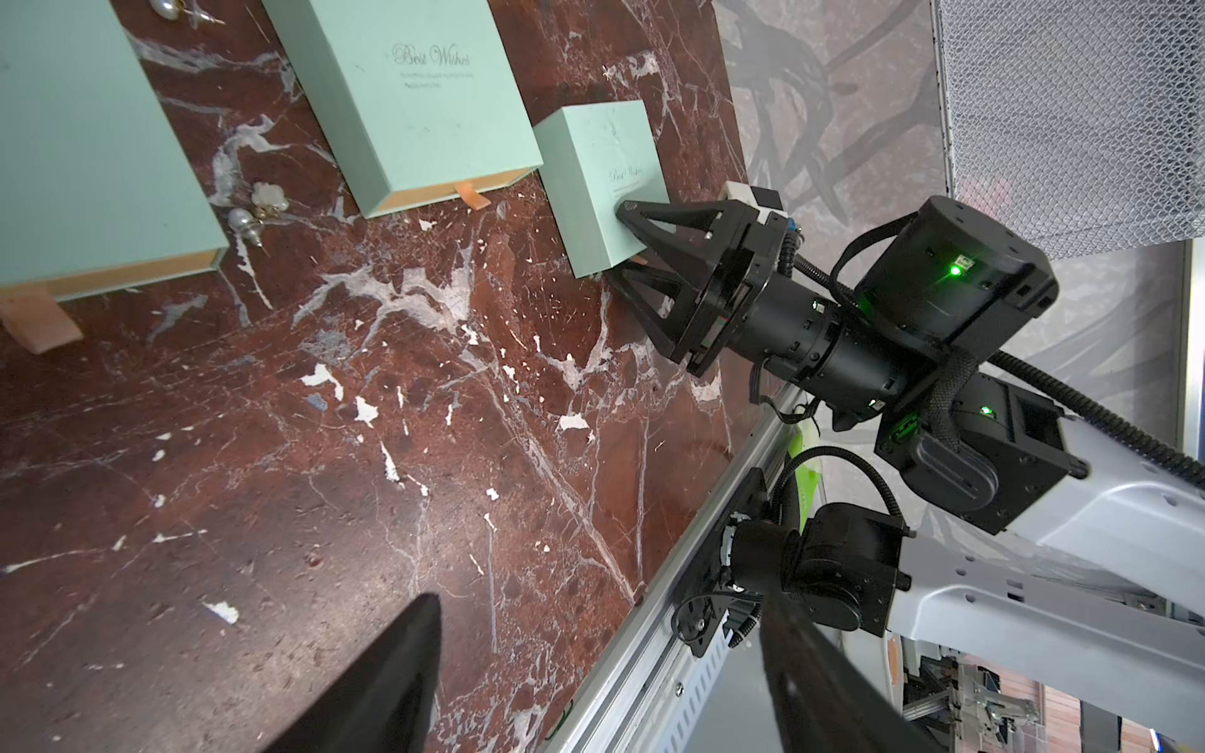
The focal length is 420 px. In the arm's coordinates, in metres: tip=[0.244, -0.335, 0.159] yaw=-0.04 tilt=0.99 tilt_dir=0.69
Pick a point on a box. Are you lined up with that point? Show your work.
Box: pixel (403, 69)
Spot straight below the gripper: (362, 523)
Gap right in the picture ≈ -0.008 m, after correcting for the viewing angle (in raw pixels, the point is right of the landing spot)
Gap up in the picture ≈ 0.182 m
Picture right, in the arm's axes = (cos(yaw), sin(yaw)) = (cos(-0.04), sin(-0.04)) = (0.999, -0.040)
Picture up, in the arm's axes = (-sin(yaw), cos(yaw)) = (0.040, 0.999)
Move = gap right × picture right + gap up × picture up = -0.008 × (0.999, -0.040) + 0.182 × (0.040, 0.999) = (-0.001, 0.182) m
Goal = tip + move = (0.244, -0.335) + (-0.001, 0.182) = (0.243, -0.153) m
Distance to move = √((-0.001)² + 0.182²) = 0.182 m
Lined up (within 0.02 m)? 0.182 ≥ 0.02, so no
